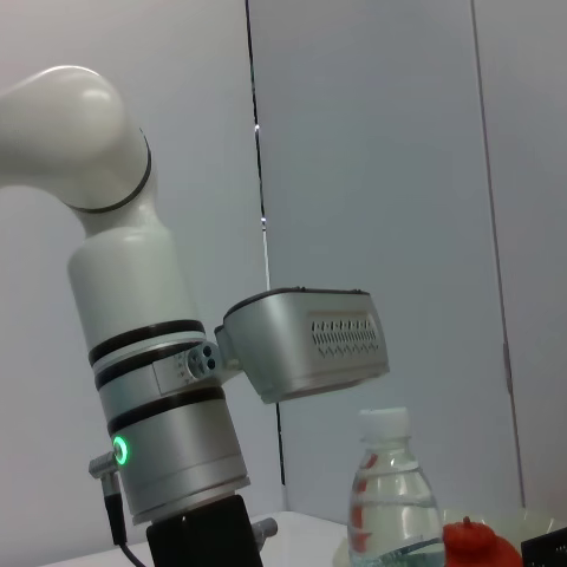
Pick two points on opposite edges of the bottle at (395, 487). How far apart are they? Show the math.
Actual span ≈ 4.9 cm
Edge pixels: (352, 487), (429, 487)
Apparent span = 429 - 352 = 77 px
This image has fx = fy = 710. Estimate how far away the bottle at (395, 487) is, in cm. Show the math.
Depth = focal length × actual span / apparent span = 710 × 4.9 / 77 = 45.2 cm
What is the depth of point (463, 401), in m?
0.740
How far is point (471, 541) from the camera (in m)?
0.570
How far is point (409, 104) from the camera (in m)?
0.797
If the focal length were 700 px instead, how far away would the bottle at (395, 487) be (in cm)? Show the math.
Depth = focal length × actual span / apparent span = 700 × 4.9 / 77 = 44.5 cm
